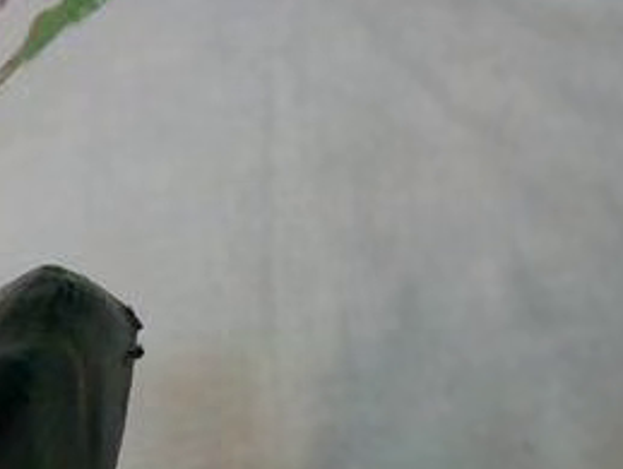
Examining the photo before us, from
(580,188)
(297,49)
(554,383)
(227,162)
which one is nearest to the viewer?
(554,383)

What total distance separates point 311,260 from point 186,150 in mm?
44

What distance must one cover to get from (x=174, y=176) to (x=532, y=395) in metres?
0.080

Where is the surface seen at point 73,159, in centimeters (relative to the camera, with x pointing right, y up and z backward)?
(-4.6, 1.4, -19.5)

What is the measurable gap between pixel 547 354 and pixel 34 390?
7.5 cm

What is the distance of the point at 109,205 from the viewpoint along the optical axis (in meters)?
0.177

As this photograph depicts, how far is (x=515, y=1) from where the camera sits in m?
0.194

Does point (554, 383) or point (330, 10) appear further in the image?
point (330, 10)

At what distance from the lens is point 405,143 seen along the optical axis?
6.52 inches

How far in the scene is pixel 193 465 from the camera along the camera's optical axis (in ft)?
0.427

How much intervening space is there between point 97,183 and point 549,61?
0.282 feet

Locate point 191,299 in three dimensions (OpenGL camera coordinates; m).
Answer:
(-0.018, -0.010, -0.150)

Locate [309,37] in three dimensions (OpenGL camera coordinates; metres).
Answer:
(0.000, 0.040, -0.203)

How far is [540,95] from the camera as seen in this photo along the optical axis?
0.168 m

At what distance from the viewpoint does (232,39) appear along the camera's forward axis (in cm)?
21.1

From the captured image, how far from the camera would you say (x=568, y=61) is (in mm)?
174

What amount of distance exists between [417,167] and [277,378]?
45 millimetres

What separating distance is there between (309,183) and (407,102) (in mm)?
26

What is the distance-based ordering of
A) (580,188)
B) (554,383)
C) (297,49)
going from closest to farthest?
(554,383)
(580,188)
(297,49)

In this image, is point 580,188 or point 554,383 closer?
point 554,383

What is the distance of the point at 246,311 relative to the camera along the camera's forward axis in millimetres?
146

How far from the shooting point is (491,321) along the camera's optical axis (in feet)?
0.440
